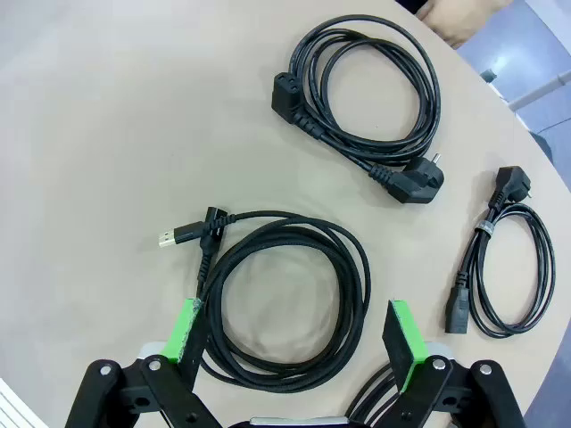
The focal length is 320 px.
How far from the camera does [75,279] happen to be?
0.727 ft

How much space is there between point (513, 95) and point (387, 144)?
1838 millimetres

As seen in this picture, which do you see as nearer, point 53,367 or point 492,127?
point 53,367

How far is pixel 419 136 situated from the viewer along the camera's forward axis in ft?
0.91

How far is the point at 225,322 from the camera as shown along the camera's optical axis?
0.788ft

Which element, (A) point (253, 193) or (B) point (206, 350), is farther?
(A) point (253, 193)

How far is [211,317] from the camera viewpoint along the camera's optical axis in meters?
0.23

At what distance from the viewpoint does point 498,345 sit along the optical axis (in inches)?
11.15

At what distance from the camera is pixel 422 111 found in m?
0.29

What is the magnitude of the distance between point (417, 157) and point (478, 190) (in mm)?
92

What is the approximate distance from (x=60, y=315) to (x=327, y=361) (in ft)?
0.74

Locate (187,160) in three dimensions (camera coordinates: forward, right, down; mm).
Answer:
(249, -80, -47)

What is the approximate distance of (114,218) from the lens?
234 millimetres

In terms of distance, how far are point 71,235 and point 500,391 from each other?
288 mm

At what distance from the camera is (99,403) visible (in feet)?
0.23

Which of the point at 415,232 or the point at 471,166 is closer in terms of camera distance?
the point at 415,232

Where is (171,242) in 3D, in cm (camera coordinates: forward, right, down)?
(22.7, -8.5, 1.7)

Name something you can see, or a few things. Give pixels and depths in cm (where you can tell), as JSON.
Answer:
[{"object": "round coil", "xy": [283, 303], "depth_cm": 25.0}, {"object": "smaller oval black coil", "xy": [509, 263], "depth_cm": 29.6}, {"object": "thicker black power-cord coil", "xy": [369, 98]}, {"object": "smooth beige worktop", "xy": [98, 116], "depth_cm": 23.9}]
